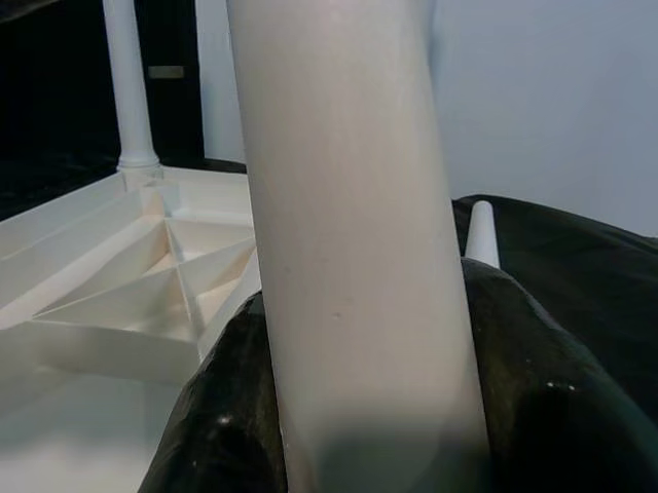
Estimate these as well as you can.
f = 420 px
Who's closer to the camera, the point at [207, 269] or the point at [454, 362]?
The point at [454, 362]
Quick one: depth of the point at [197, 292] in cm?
32.2 cm
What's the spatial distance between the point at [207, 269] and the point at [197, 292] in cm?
2.0 cm
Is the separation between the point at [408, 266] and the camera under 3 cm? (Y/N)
N
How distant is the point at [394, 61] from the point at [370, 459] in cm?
5.9 cm
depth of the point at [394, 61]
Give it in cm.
6.3 cm
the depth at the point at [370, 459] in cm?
6.0 cm
